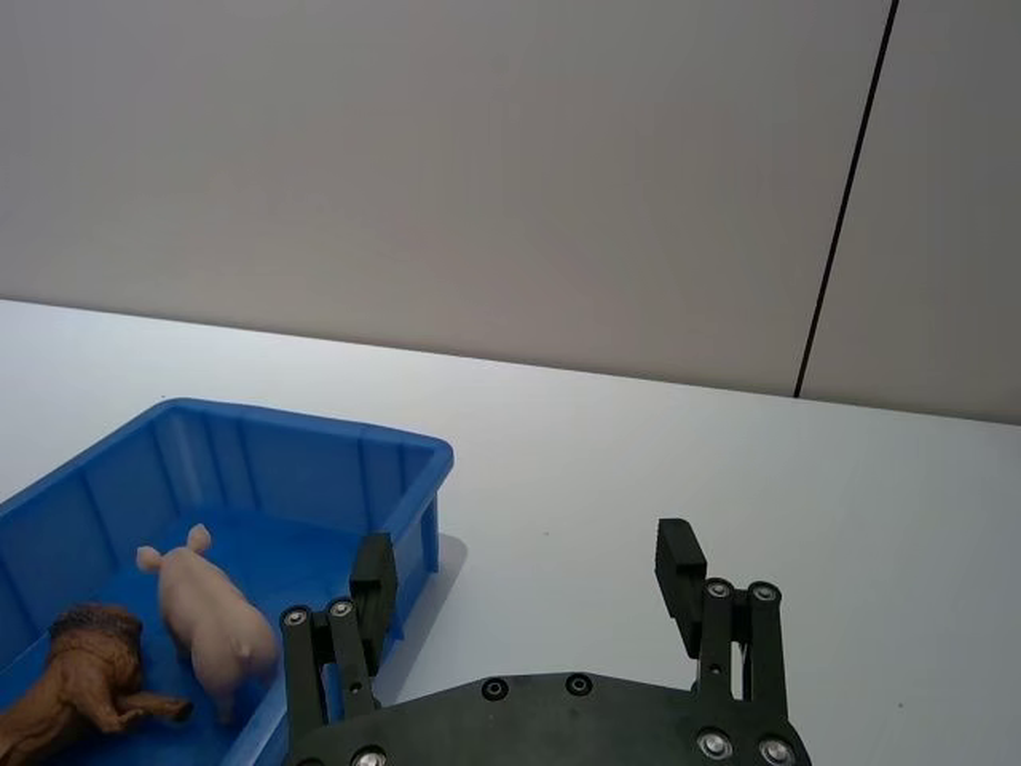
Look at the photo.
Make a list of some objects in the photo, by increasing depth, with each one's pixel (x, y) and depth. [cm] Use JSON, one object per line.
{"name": "brown toy lion", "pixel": [91, 677], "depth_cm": 24.1}
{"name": "pink toy pig", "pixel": [227, 640], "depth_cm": 24.4}
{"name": "blue plastic bin", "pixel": [286, 500], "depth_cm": 36.5}

